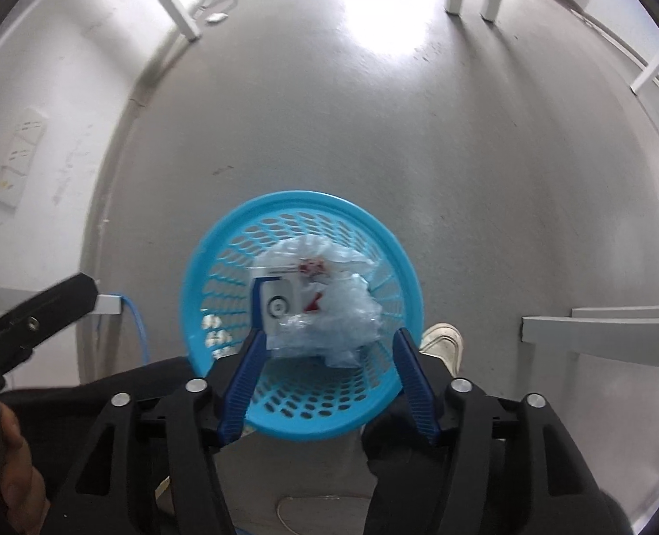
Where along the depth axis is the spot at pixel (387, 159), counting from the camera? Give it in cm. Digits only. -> 52.7
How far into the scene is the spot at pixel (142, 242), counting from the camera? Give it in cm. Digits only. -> 58.6
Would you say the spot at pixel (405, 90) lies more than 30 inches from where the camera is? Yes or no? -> no
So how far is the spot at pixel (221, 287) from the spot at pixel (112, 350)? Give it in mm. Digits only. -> 568
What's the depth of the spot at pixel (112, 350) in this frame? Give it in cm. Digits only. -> 55.8
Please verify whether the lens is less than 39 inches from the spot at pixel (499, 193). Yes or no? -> yes
